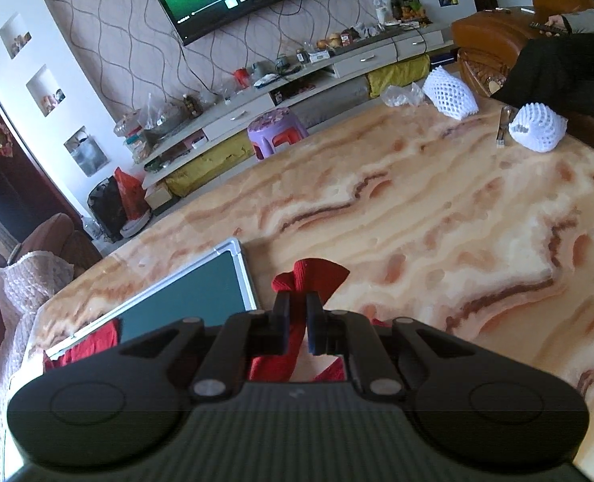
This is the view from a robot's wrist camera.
Prompt: is the marble table at column 416, row 225 closer than 0.6 meters to the camera
Return a boolean.
Response: true

Prompt: How far does the wall television at column 232, row 6 lie from the point of view of this shot (meters)? No need to be exact.
Response: Maybe 1.4 meters.

Prompt: closer one? the red garment at column 316, row 275 / the surface at column 213, row 24
Response: It's the red garment at column 316, row 275.

Prompt: Is the surface at column 348, row 203 nearer the camera than the surface at column 147, row 153, or is it the reverse?
Response: That's the surface at column 348, row 203.

Prompt: Could you check which is nearer to the camera, the surface at column 331, row 63 or the surface at column 520, row 36?
Response: That would be the surface at column 520, row 36.

Prompt: i need the depth for the surface at column 88, row 248
Use meters. No need to be exact.
Response: Depth: 1.4 meters.

